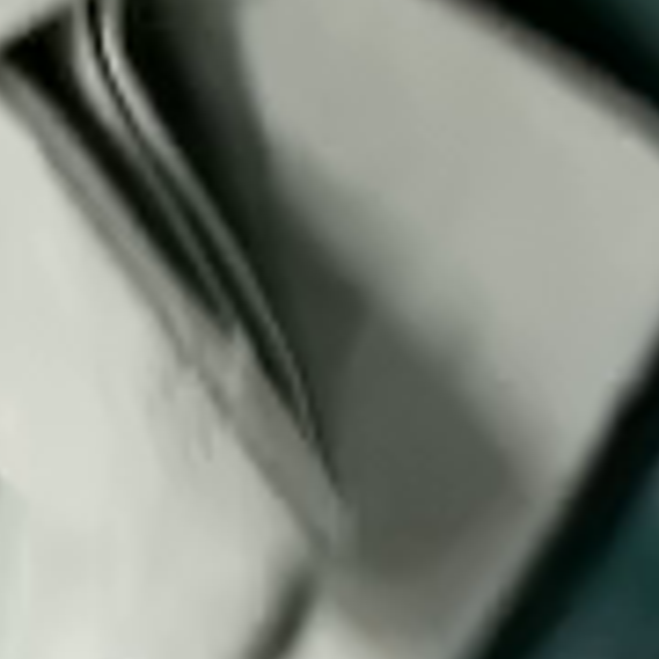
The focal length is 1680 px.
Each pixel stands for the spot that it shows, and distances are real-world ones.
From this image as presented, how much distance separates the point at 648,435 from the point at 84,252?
0.052 m

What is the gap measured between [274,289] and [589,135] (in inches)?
1.41

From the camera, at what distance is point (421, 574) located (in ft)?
0.497

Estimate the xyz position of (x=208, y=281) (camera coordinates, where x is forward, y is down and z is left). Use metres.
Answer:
(0.151, -0.004, 0.011)

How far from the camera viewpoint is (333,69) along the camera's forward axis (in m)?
0.143

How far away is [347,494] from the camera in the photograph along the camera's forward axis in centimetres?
15.4

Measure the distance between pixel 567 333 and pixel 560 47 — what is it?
0.077 ft

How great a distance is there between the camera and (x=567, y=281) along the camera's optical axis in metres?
0.136

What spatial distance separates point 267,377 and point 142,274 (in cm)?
1.4

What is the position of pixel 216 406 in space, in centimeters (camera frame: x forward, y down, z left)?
(14.7, 0.7, 1.0)

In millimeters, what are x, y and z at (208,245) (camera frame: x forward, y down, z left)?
(151, -7, 11)

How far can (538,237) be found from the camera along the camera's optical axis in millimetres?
137

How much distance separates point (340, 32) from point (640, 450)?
0.043 meters

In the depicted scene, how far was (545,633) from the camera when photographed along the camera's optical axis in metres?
0.153

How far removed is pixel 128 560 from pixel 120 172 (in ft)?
0.126

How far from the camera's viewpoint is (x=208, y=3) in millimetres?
146

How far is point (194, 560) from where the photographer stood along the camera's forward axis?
0.155 metres

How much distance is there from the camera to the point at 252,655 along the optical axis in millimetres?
156
